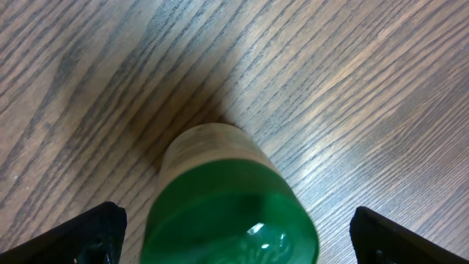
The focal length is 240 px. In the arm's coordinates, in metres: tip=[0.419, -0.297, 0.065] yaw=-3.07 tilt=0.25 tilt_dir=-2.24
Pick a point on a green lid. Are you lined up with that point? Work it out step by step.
Green lid: pixel (233, 213)
Going straight down, the gripper lands at: (232, 217)
Error right in the image ~ -0.002 m
Error up in the image ~ 0.012 m
Image right, in the arm's axes = (cos(yaw), sin(yaw)) = (cos(-3.07), sin(-3.07)) = (-0.997, -0.072)
Image up, in the arm's axes = (-sin(yaw), cos(yaw)) = (0.072, -0.997)
Move = error right * image right + error up * image up = -0.002 * (-0.997, -0.072) + 0.012 * (0.072, -0.997) = (0.003, -0.012) m
Goal = tip + move = (0.419, -0.297) + (0.003, -0.012) = (0.422, -0.309) m
Length of the move = sqrt(0.003**2 + (-0.012)**2) = 0.012 m
Lined up (within 0.02 m)? 0.012 < 0.02, so yes
